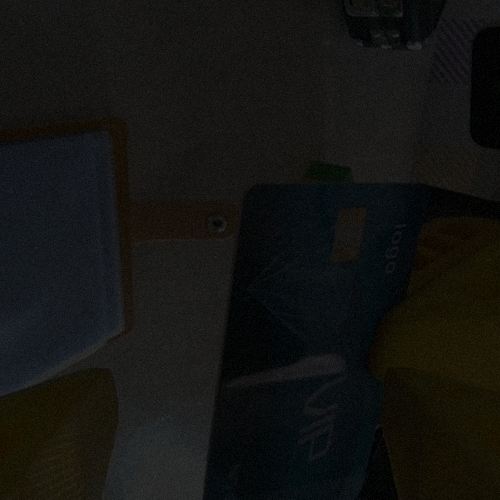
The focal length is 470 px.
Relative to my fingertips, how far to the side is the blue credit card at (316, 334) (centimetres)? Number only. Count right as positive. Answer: +1.4
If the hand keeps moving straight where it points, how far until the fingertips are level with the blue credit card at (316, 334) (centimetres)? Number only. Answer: 0.6
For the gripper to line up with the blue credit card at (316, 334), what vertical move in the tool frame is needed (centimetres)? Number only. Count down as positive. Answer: -1.0
